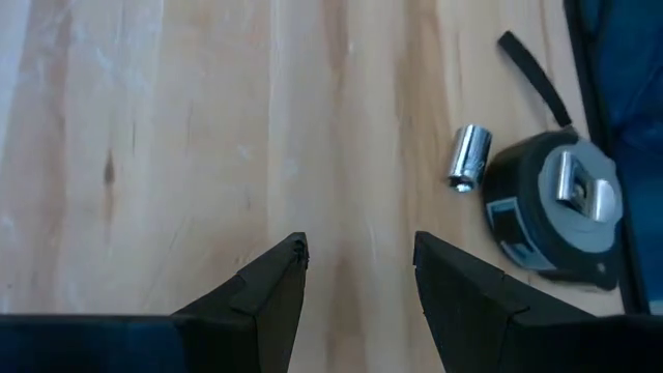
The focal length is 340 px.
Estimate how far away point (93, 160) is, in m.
0.118
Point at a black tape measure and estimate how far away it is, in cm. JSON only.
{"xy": [554, 212], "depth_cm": 13.6}
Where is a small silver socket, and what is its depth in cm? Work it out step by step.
Pixel: (468, 158)
Edges: (460, 192), (477, 125)
Size in the image = sqrt((477 - 460)**2 + (192 - 125)**2) = 69 px
True size ~ 3.1 cm
Distance = focal length * true size / size in the image = 340 * 3.1 / 69 = 15.3 cm
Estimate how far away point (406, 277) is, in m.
0.145
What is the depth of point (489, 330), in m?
0.065
